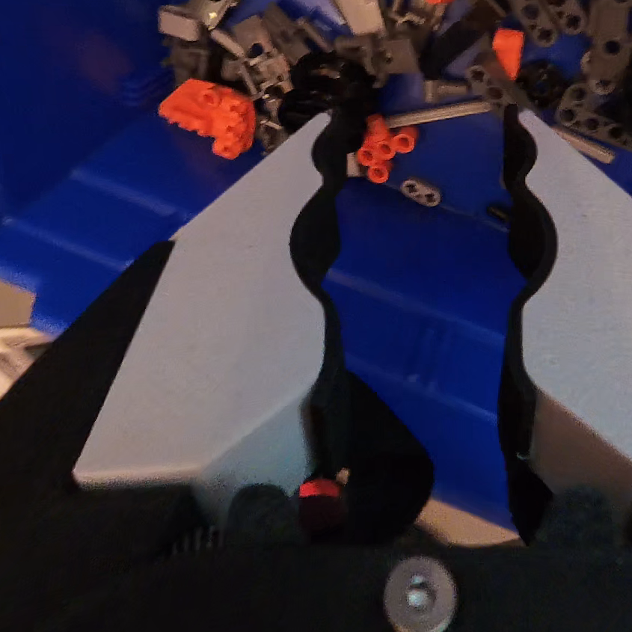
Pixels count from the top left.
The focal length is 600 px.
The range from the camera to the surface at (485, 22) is 15.5 centimeters.
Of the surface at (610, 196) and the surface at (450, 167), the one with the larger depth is the surface at (450, 167).
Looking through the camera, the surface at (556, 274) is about 8.2 centimeters away.
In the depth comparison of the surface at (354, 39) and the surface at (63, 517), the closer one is the surface at (63, 517).
